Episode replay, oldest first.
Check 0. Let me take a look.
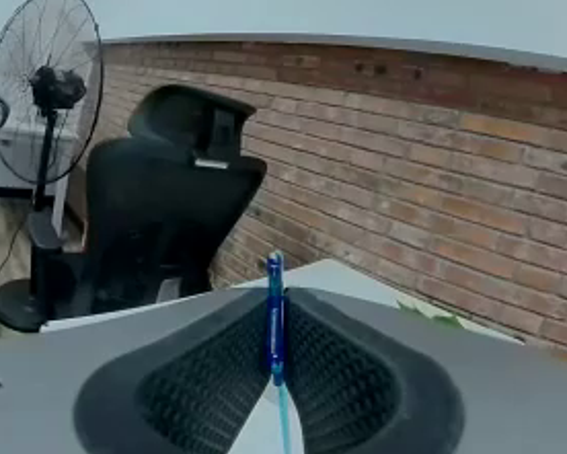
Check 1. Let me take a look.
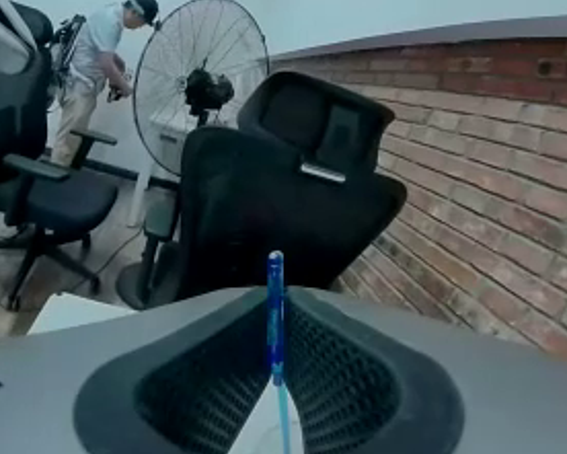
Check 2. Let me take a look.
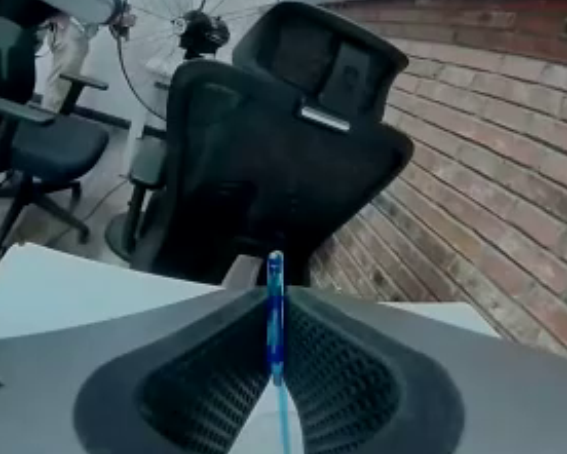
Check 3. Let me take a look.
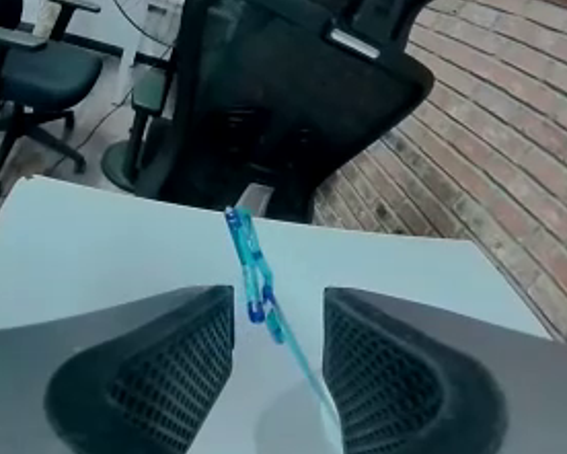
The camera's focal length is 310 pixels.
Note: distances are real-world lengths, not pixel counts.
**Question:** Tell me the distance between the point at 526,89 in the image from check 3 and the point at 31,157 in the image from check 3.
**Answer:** Looks like 181.1 centimeters.

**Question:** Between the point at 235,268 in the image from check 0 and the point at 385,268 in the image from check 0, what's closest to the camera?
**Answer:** The point at 385,268 in the image from check 0, by the look of it.

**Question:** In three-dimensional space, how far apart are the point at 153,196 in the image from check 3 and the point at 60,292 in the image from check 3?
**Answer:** Estimated: 49.6 centimeters.

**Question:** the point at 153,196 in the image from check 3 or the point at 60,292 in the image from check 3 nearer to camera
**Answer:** The point at 60,292 in the image from check 3, I think.

